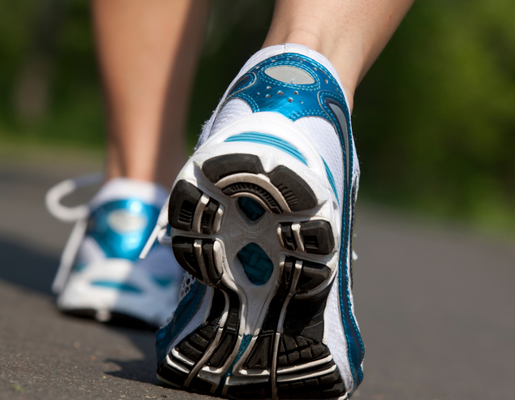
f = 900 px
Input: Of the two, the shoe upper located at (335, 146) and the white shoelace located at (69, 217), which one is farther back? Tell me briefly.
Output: The white shoelace, by depth.
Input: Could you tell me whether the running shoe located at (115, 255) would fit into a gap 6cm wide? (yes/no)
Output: No
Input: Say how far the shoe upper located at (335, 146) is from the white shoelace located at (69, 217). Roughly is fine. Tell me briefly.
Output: The distance is about 34cm.
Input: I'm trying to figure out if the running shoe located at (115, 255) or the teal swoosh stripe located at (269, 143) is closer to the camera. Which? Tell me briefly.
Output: The teal swoosh stripe is closest.
